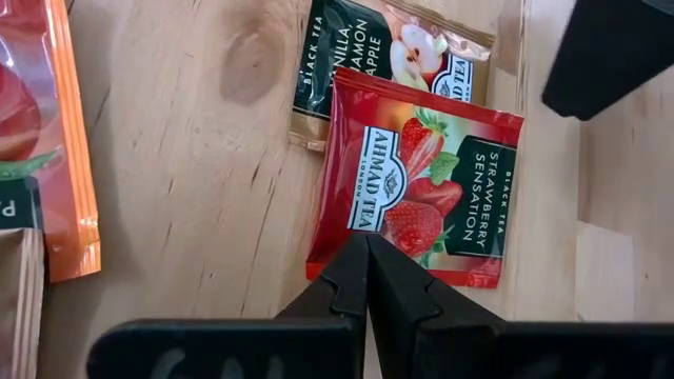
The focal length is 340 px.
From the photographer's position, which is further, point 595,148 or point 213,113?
point 595,148

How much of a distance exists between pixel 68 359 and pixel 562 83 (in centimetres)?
15.8

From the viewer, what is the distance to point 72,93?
8.0 centimetres

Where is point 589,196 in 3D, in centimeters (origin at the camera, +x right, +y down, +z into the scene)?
(11.8, 0.2, 15.9)

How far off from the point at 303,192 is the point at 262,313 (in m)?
0.037

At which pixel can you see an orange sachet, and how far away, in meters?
(47, 138), 0.078 meters

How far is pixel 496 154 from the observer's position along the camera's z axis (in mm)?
121

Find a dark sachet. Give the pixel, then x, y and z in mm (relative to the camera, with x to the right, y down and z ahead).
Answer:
[395,47], at (20, -51, 121)

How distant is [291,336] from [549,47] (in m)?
0.183

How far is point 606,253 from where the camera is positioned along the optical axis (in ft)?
0.523

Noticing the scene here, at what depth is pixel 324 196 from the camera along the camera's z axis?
0.334 ft

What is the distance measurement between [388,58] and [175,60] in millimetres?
68

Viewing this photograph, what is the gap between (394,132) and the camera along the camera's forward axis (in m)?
0.108

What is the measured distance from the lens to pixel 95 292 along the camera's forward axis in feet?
0.266

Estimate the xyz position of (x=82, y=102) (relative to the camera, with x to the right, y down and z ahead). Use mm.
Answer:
(-63, -22, 83)

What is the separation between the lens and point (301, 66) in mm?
108

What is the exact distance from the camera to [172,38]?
0.309 feet

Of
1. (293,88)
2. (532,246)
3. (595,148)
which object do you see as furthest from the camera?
(595,148)

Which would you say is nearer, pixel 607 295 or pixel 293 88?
pixel 293 88
